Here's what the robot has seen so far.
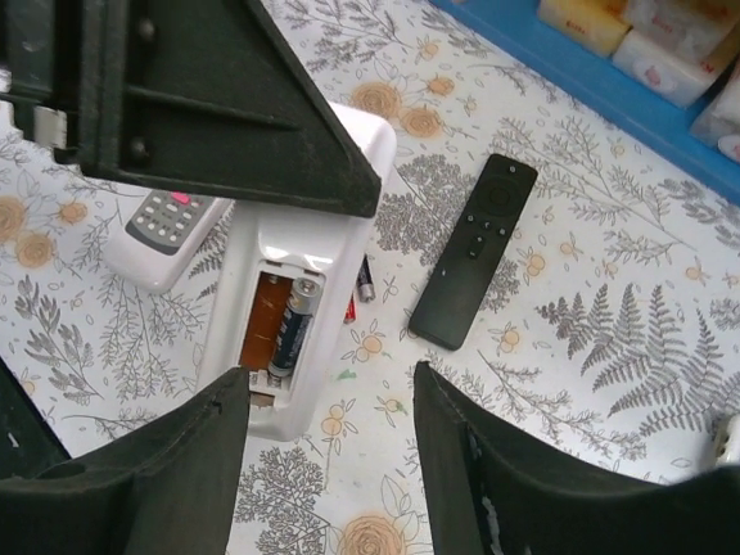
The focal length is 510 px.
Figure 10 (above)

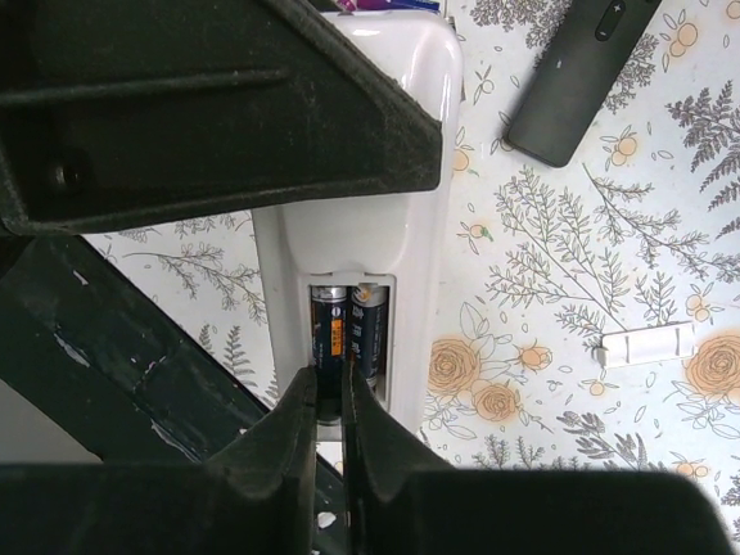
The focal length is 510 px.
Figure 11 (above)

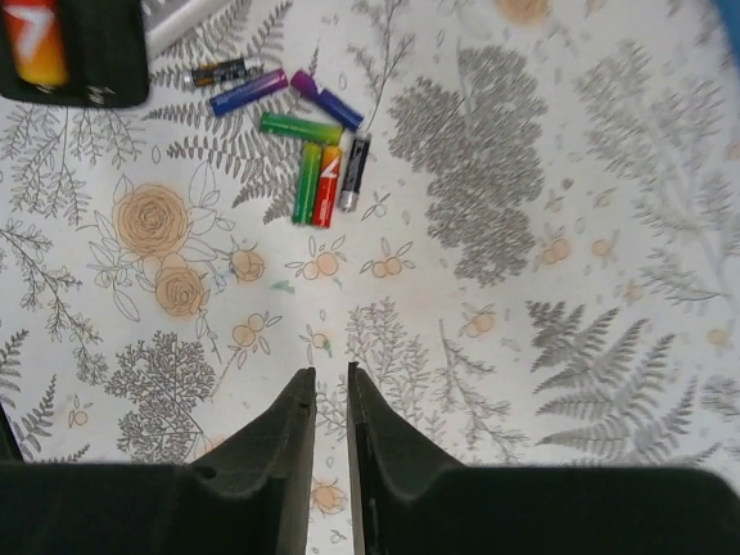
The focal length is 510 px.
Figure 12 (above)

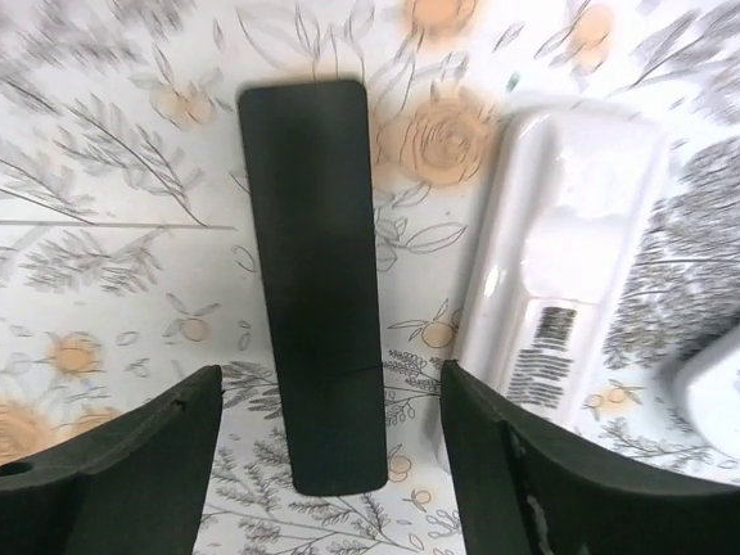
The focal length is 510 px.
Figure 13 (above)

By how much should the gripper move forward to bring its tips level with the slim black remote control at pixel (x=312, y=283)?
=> 3.8 cm.
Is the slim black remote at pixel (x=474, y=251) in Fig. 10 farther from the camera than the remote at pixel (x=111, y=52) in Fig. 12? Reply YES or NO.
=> YES.
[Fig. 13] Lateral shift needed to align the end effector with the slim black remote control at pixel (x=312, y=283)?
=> Left by 0.7 cm.
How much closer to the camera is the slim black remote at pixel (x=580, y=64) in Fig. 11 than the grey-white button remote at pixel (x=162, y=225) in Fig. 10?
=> 9.5 cm.
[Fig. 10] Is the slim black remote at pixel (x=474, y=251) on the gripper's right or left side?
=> Right.
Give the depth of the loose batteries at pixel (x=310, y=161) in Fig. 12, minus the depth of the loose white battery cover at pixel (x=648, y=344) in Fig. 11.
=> -4.4 cm.
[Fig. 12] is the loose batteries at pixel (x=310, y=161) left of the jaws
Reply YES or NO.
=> YES.
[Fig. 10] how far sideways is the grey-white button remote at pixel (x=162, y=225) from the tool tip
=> Left by 12.2 cm.
